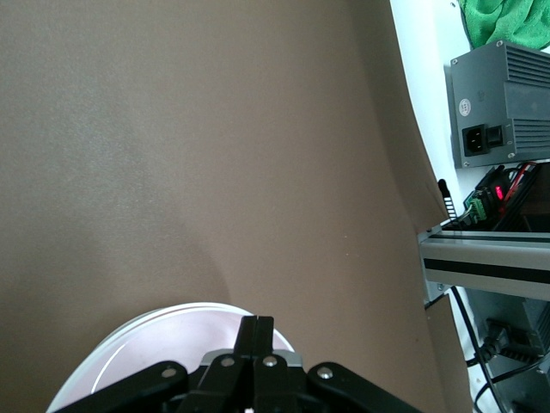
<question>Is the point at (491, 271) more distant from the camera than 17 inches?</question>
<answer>nope</answer>
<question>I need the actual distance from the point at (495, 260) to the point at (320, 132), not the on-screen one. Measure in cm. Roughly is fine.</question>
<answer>roughly 17 centimeters</answer>
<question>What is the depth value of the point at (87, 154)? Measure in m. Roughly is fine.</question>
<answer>I'd say 0.18 meters.</answer>
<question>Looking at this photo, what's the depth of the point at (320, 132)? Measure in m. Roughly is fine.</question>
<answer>I'd say 0.26 meters.</answer>
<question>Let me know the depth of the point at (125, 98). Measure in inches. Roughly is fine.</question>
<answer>It's 7 inches away.</answer>
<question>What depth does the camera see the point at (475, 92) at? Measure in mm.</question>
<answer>The point at (475, 92) sits about 342 millimeters away.</answer>
